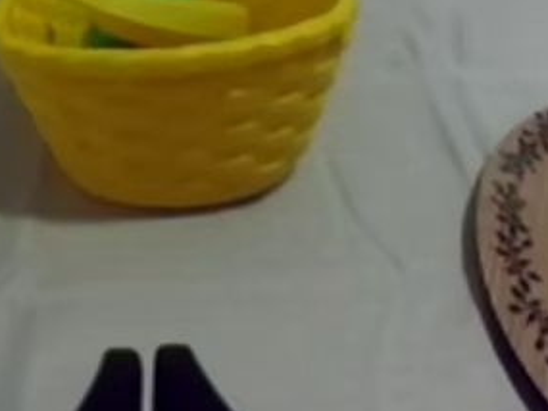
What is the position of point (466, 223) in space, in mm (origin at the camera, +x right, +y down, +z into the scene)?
(103, 10, 390)

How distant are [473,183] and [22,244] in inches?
9.90

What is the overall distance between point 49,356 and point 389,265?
170 mm

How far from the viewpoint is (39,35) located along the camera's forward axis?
419 mm

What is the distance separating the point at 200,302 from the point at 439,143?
181 millimetres

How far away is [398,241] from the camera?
15.04 inches

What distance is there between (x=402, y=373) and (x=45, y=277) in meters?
0.18

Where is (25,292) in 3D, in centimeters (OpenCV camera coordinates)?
(-12.2, 4.4, 35.3)

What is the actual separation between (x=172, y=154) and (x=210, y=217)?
5.1 cm

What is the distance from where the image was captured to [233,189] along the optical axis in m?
0.39

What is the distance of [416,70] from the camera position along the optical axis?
1.629ft

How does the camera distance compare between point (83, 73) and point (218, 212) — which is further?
point (218, 212)

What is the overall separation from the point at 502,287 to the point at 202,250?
0.498 feet

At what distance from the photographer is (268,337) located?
0.34 meters

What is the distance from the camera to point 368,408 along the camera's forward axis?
31.1 cm

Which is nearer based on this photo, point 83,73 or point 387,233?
point 83,73

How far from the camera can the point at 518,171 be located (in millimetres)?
408

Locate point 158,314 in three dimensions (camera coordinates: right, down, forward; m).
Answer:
(-0.054, 0.051, 0.346)

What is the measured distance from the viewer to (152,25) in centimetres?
41.1

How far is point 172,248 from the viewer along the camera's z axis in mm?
378
